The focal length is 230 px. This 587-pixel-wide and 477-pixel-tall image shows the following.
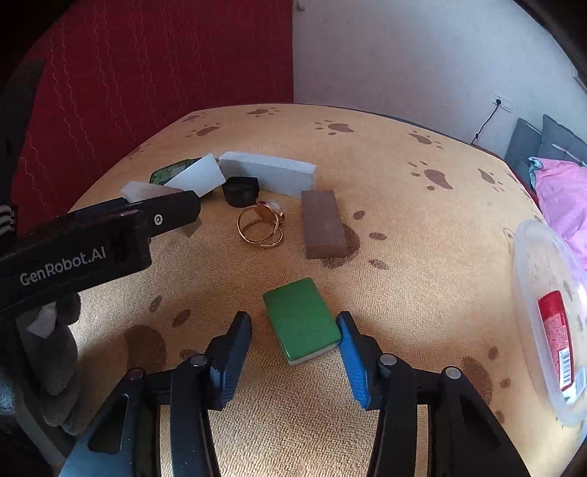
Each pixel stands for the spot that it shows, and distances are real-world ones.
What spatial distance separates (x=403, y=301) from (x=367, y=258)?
0.130ft

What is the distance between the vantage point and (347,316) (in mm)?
110

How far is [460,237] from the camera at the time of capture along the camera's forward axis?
6.54 inches

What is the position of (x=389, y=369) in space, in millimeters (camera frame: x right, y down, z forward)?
(34, 40, 70)

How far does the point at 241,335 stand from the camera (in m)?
0.100

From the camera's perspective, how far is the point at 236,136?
28.9 cm

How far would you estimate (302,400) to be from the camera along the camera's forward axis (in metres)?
0.100

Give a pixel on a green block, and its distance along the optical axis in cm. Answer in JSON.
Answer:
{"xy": [301, 320], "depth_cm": 10.8}

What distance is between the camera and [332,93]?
1.155 m

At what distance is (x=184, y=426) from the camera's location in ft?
0.147

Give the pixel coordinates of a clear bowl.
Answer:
(528, 293)

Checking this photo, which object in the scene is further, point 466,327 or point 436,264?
point 436,264

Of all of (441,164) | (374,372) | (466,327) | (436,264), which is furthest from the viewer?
(441,164)

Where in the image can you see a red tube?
(555, 337)

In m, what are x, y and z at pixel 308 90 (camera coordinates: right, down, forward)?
(0.087, -1.104, 1.177)

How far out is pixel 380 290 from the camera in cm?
13.7

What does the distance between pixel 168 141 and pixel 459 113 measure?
157.2 centimetres

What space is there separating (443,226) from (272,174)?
0.161 metres

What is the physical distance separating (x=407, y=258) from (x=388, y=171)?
12.2 centimetres

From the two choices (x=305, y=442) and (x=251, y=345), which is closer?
(x=305, y=442)
